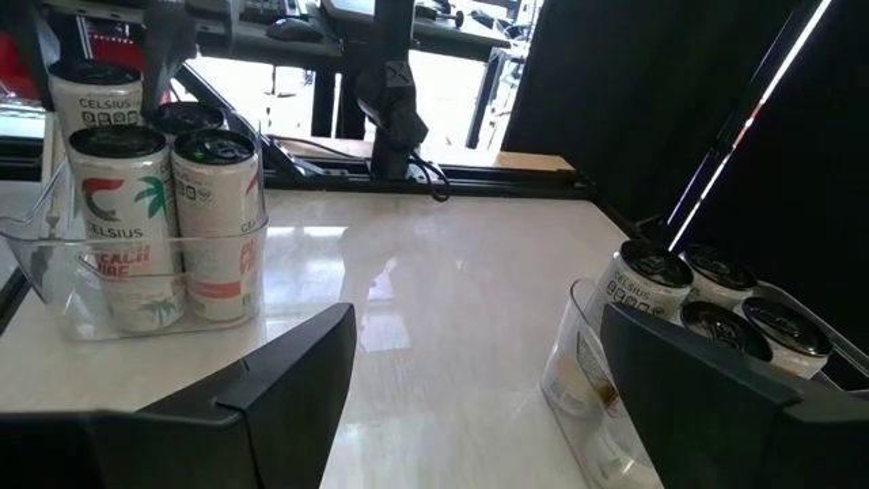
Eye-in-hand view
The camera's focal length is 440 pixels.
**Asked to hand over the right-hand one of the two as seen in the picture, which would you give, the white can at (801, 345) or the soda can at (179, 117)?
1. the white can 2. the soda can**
1. the white can

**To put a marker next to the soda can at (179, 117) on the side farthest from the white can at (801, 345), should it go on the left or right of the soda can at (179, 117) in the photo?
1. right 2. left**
2. left

